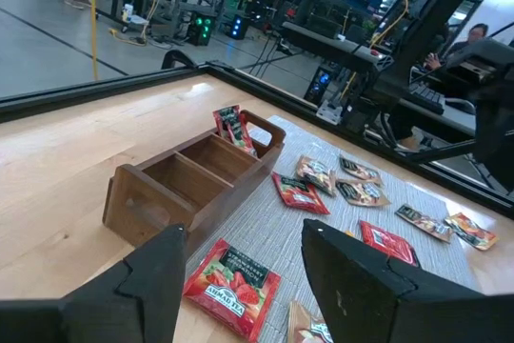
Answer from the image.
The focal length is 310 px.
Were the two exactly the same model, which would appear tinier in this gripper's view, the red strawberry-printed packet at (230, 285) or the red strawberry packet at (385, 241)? The red strawberry packet.
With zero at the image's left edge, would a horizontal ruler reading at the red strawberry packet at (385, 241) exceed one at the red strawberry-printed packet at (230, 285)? Yes.
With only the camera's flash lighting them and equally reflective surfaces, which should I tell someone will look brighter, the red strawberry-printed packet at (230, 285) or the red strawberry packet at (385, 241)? The red strawberry-printed packet.
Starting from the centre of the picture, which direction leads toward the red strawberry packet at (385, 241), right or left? Right.
